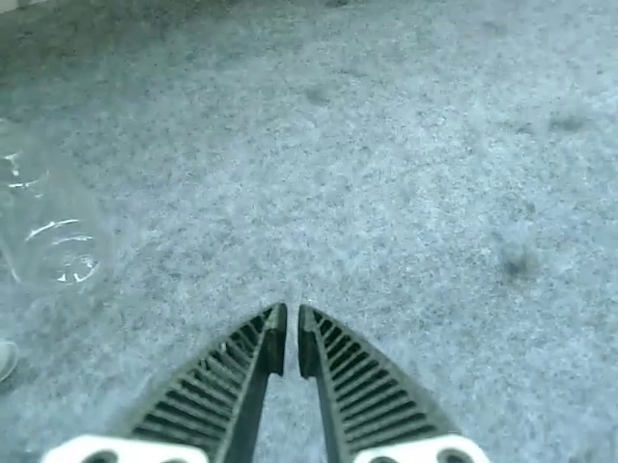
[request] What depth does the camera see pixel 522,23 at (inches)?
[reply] That's 12.5 in.
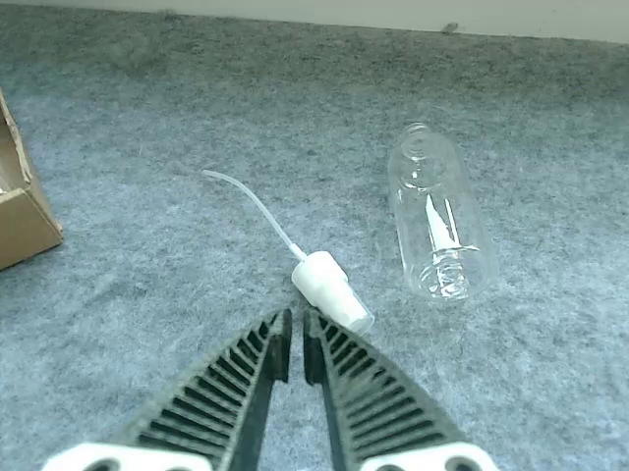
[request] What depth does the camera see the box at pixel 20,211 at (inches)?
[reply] That's 8.6 in.
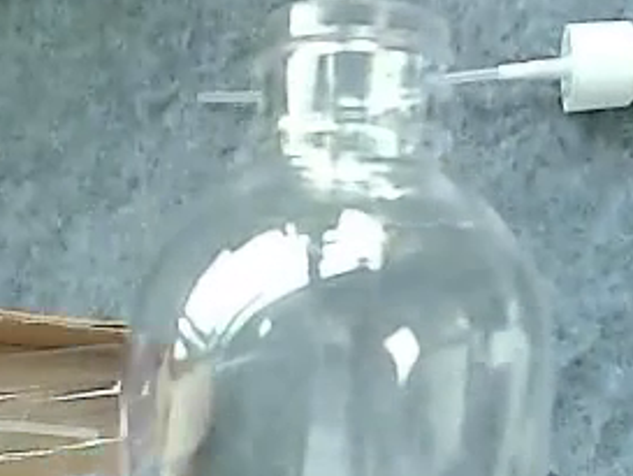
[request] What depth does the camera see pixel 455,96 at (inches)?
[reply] That's 12.2 in.
